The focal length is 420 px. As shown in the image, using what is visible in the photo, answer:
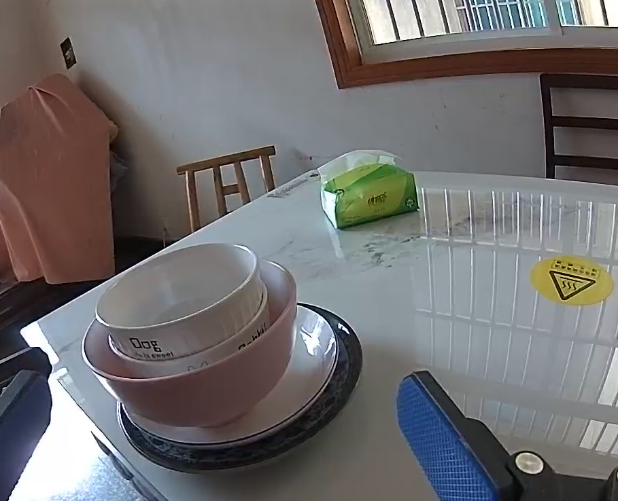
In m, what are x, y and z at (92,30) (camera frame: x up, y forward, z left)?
(1.284, 1.917, 1.172)

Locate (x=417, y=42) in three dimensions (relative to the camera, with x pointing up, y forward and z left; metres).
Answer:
(0.703, 1.288, -0.401)

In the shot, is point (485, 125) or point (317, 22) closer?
point (485, 125)

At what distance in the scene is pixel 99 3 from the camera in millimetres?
1791

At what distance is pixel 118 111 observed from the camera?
2.11m

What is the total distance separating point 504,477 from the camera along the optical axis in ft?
0.23

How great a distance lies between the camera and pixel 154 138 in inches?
80.23

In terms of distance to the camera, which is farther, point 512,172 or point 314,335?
point 512,172

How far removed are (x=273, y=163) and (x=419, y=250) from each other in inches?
49.96

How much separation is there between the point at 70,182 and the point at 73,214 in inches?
6.76

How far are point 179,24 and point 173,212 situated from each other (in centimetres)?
103.3

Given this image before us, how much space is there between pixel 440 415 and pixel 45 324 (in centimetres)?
57.9

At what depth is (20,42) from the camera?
7.061ft

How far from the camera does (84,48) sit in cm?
203.2

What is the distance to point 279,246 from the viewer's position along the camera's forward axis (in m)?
0.60

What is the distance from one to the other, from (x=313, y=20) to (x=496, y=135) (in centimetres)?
71.7

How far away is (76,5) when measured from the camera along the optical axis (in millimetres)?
1895

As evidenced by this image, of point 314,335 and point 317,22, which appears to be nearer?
point 314,335

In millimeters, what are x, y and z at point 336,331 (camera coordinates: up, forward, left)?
(-62, 321, -22)

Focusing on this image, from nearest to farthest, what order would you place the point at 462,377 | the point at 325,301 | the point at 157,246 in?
the point at 462,377 → the point at 325,301 → the point at 157,246

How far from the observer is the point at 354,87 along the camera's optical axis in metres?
1.35

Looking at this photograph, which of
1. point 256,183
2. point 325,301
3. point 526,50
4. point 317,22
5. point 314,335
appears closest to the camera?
point 314,335

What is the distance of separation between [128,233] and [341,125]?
1752 mm
